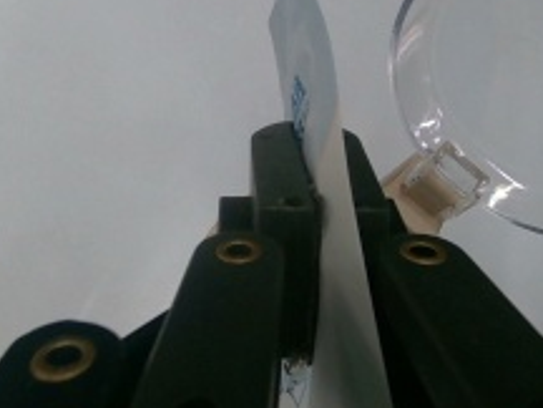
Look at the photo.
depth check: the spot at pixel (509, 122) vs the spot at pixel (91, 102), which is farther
spot at pixel (509, 122)
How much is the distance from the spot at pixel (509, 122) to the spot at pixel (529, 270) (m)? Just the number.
0.080
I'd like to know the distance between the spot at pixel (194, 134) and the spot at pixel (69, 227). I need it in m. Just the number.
0.069
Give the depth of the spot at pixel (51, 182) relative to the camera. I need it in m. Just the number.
0.232
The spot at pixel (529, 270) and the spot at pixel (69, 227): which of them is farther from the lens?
spot at pixel (529, 270)
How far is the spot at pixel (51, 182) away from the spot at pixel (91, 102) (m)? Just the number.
0.042
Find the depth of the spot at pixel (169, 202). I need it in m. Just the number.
0.240
